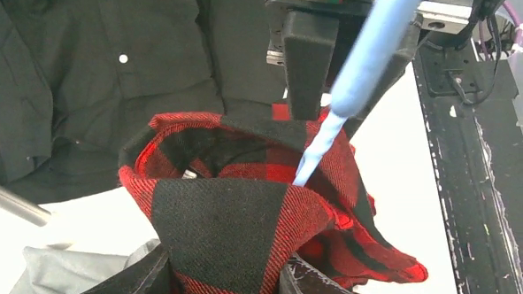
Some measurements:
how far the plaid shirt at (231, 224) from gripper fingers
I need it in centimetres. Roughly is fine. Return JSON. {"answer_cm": 4}
